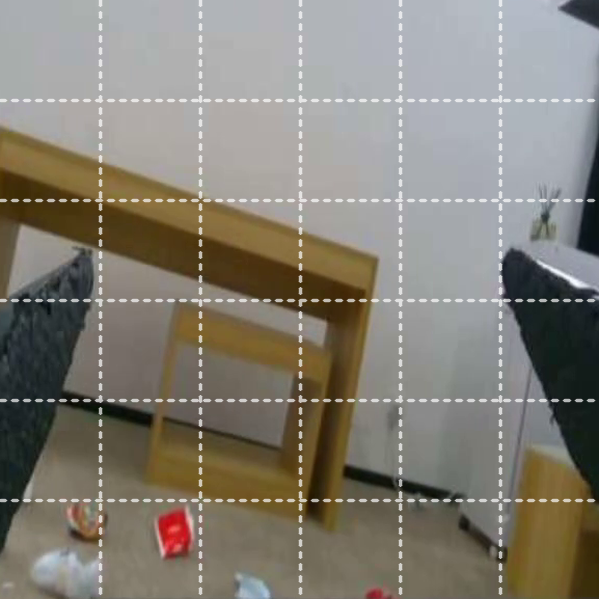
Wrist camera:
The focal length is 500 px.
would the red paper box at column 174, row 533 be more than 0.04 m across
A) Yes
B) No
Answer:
A) Yes
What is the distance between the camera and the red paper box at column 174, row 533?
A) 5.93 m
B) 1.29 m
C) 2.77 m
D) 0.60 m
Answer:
B) 1.29 m
